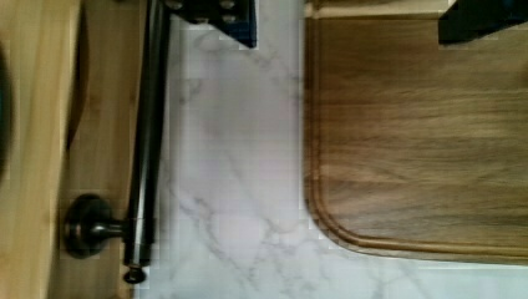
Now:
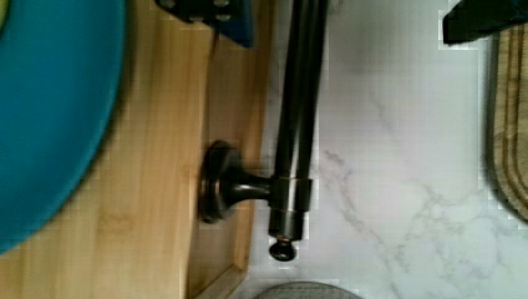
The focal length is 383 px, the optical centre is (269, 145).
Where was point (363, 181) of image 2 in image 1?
[221, 219]
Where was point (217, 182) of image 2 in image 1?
[78, 225]
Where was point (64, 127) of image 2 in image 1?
out of view
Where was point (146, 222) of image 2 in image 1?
[18, 257]
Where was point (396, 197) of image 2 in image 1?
[246, 230]
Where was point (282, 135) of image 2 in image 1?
[132, 187]
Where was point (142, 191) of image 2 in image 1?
[15, 234]
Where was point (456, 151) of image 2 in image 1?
[286, 191]
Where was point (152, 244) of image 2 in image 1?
[22, 274]
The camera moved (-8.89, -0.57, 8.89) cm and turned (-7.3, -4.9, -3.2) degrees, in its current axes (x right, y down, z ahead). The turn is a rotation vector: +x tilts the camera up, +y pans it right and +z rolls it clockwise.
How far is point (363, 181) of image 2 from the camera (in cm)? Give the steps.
Same point in image 1: (221, 219)
Lens distortion: small
With the camera's turn undone = (221, 219) rotated by (7.3, 4.9, 3.2) degrees = (252, 167)
Disparity in x = 252 - 363 = -111 px
Pixels from centre = 252 - 269 = -17 px
Depth = (focal length × move right - pixels from centre × move ahead) / disparity = (383 × (-8.89) - (-17) × 8.89) / (-111) = (-3404.87 - (-151.13)) / (-111) = -3253.74 / (-111) = 29.3 cm
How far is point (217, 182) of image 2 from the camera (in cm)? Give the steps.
Same point in image 1: (78, 225)
Lens distortion: small
With the camera's turn undone = (78, 225) rotated by (7.3, 4.9, 3.2) degrees = (117, 164)
Disparity in x = 117 - 217 = -100 px
Pixels from centre = 117 - 269 = -152 px
Depth = (focal length × move right - pixels from centre × move ahead) / disparity = (383 × (-8.89) - (-152) × 8.89) / (-100) = (-3404.87 - (-1351.28)) / (-100) = -2053.59 / (-100) = 20.5 cm
